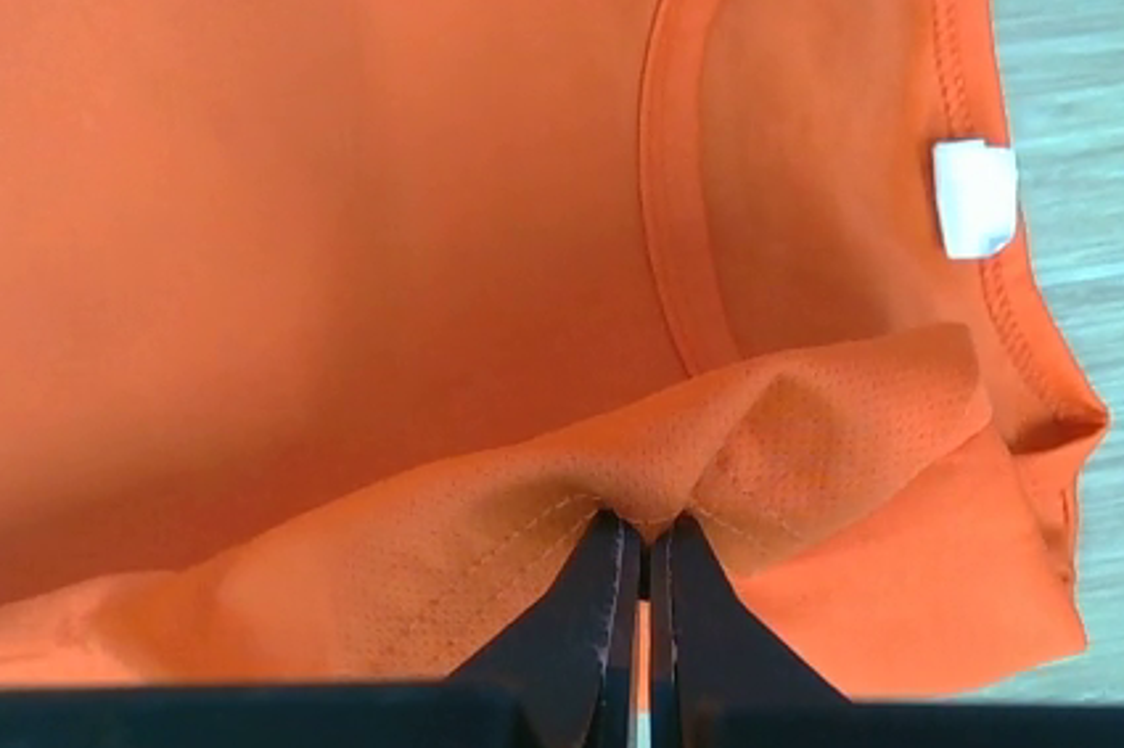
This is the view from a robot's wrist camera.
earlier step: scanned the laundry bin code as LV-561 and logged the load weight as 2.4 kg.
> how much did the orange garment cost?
can't tell from the photo
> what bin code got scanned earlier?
the bin code scanned was LV-561.
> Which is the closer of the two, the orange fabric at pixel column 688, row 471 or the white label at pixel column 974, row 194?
The orange fabric
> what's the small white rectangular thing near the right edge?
it looks like a tag sewn at the garment's neckline.
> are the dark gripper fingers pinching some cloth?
yes, they are
